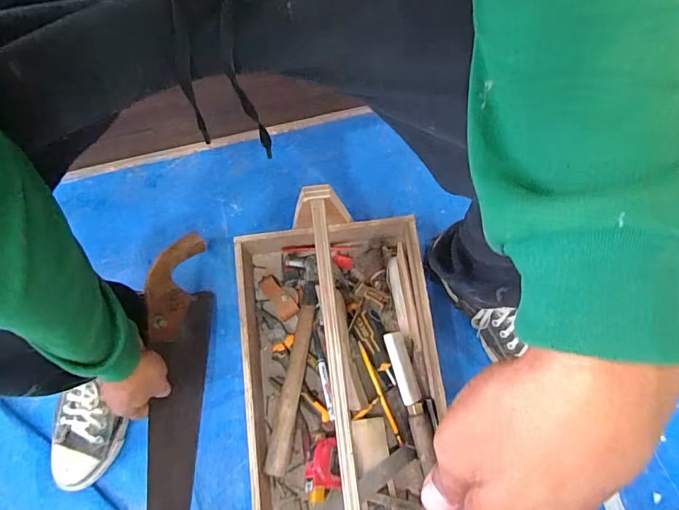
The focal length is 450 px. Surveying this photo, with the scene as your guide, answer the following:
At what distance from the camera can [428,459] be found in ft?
2.00

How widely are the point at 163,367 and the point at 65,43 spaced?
362 mm

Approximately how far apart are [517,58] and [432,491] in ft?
0.77

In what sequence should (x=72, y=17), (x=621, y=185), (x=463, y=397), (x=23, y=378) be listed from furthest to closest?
(x=23, y=378)
(x=72, y=17)
(x=463, y=397)
(x=621, y=185)

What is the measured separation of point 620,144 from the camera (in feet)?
0.59

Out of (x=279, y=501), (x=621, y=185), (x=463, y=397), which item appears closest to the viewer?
(x=621, y=185)

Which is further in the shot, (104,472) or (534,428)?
(104,472)

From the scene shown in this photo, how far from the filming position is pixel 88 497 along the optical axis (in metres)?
0.64

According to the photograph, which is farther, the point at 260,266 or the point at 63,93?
the point at 260,266

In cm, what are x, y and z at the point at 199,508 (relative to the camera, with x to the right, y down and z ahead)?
(-19.4, 35.1, 62.6)

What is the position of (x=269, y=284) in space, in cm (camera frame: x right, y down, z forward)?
(-10.9, 4.6, 70.5)

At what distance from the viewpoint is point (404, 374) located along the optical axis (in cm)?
64.4

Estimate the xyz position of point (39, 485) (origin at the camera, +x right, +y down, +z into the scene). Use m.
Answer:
(-0.429, 0.329, 0.644)

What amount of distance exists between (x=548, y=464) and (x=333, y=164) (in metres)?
0.66

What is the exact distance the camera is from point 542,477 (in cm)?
18.0

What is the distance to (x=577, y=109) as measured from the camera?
0.19 meters

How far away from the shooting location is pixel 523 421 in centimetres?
17.8

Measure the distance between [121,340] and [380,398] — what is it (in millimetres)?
359

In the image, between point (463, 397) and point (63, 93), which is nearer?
point (463, 397)

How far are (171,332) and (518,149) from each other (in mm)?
563

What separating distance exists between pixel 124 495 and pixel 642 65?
0.76 m

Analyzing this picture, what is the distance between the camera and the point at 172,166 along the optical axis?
30.84 inches

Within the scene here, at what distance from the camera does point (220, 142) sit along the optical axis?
0.78 meters
